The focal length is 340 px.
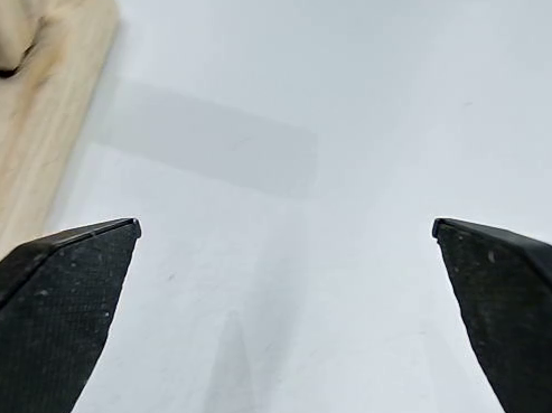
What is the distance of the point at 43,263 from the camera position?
71 millimetres

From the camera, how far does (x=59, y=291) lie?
73 mm

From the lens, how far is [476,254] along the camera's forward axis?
0.083m

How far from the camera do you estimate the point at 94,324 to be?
0.084 m

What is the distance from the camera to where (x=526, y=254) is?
2.92 inches

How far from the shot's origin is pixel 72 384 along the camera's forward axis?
79mm
